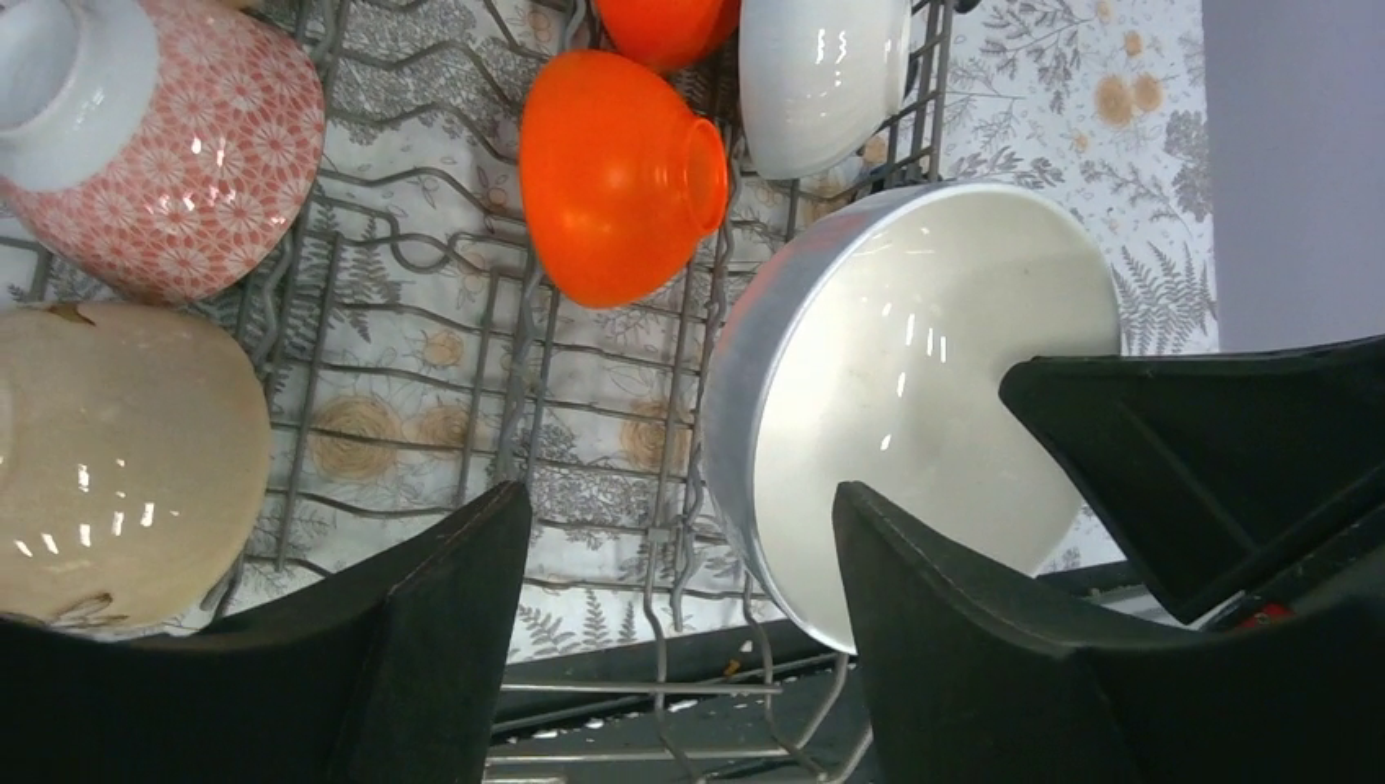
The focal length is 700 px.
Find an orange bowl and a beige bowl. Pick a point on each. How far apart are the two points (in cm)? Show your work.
Orange bowl: pixel (623, 155), depth ≈ 27.3 cm
Beige bowl: pixel (131, 396), depth ≈ 21.4 cm
Difference in the image plane ≈ 17.3 cm
Depth difference = 27.3 - 21.4 = 5.9 cm
Straight-line distance = sqrt(difference in the image plane^2 + depth difference^2) = sqrt(17.3^2 + 5.9^2) = 18.3 cm
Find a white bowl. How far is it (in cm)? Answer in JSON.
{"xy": [823, 48], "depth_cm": 30.2}
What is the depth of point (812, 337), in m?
0.200
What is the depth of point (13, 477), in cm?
19.1
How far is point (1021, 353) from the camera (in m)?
0.203
